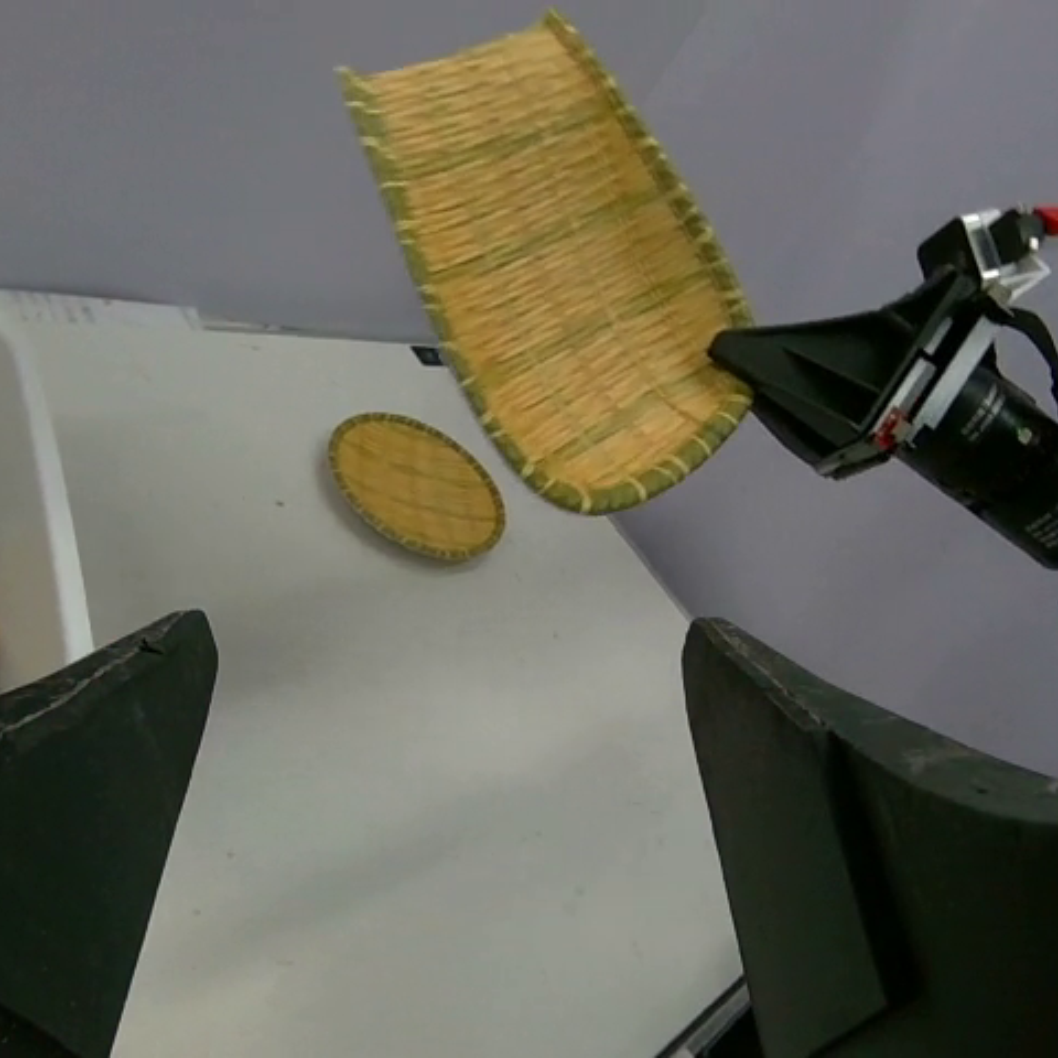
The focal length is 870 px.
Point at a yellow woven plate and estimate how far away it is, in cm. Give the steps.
Location: (406, 474)
Opposite edges: (329, 443), (501, 529)
Apparent span = sqrt((501 - 329)^2 + (529 - 443)^2) = 192 px
Real span ≈ 17.7 cm
Distance from the camera = focal length * real span / apparent span = 870 * 17.7 / 192 = 80.2 cm
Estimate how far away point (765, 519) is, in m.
0.899
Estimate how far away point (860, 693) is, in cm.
85.2
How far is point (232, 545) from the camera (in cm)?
65.5
